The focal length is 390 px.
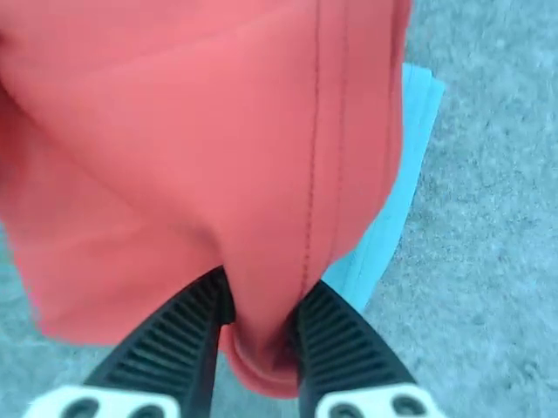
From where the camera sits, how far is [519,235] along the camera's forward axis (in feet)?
0.828

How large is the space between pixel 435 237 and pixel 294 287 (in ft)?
0.529

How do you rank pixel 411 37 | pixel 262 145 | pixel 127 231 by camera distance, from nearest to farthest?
pixel 262 145 < pixel 127 231 < pixel 411 37

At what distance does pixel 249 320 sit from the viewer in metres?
0.119

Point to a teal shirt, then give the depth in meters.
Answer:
(397, 219), 0.221 meters

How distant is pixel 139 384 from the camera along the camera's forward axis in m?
0.080

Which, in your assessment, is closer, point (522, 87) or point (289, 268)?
point (289, 268)

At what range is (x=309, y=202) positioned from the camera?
112 mm

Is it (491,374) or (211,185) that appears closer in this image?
(211,185)

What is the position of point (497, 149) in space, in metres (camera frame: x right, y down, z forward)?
(0.141, -0.035, 0.252)

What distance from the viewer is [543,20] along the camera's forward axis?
0.256m

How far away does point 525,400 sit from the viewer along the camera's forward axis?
10.00 inches

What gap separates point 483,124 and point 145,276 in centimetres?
22.0

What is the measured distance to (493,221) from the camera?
251 millimetres

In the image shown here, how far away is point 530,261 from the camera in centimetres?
25.3

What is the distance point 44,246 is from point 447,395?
9.69 inches

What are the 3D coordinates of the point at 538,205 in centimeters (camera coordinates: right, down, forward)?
(16.8, 0.1, 25.4)

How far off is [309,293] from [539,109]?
0.752ft
